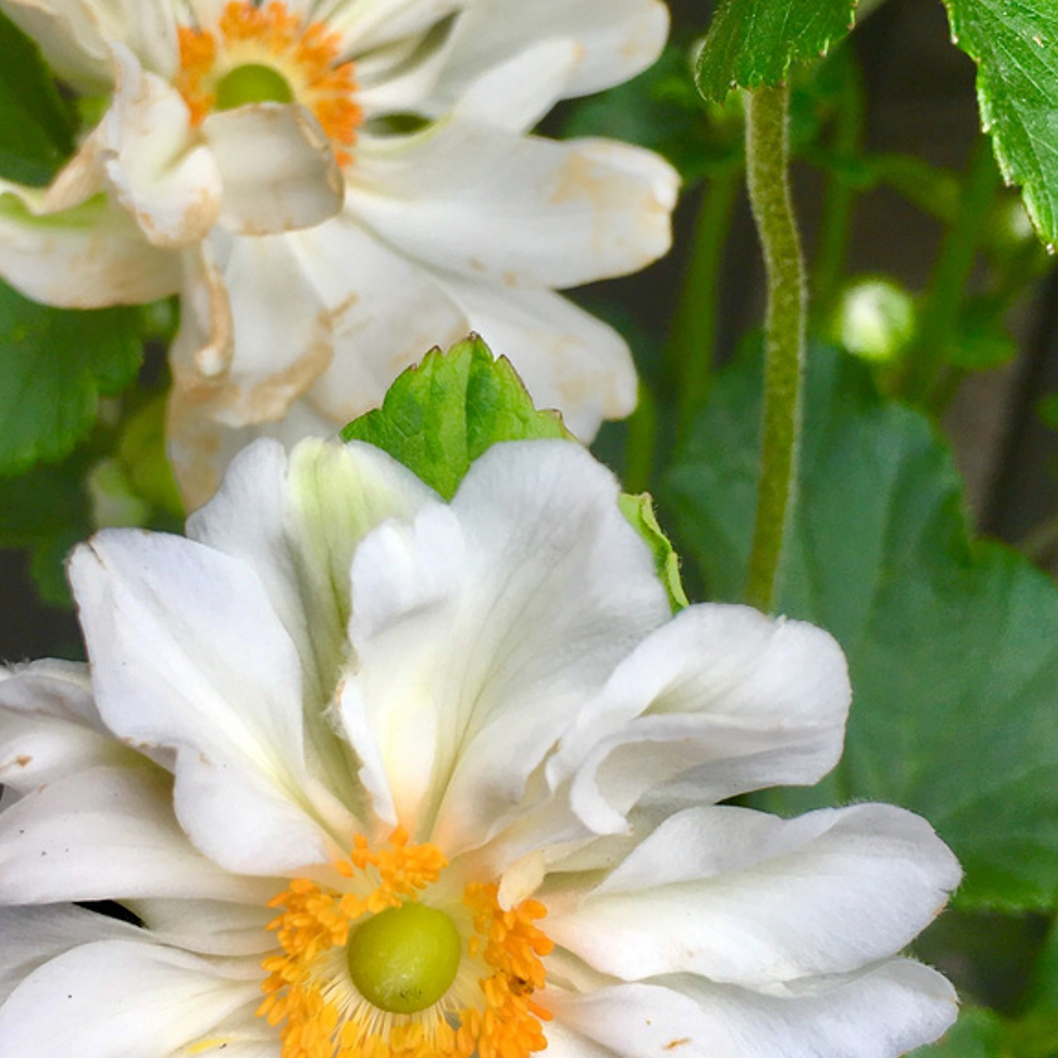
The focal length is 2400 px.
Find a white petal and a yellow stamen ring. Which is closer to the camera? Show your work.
White petal: at (759, 895), depth: about 17.5 cm
Yellow stamen ring: at (392, 1029), depth: about 19.5 cm
Depths: 17.5 < 19.5
Closer: white petal
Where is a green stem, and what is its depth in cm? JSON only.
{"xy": [777, 335], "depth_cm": 20.5}
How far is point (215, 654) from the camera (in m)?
0.170
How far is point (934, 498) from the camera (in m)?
0.260
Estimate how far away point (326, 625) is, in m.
0.176
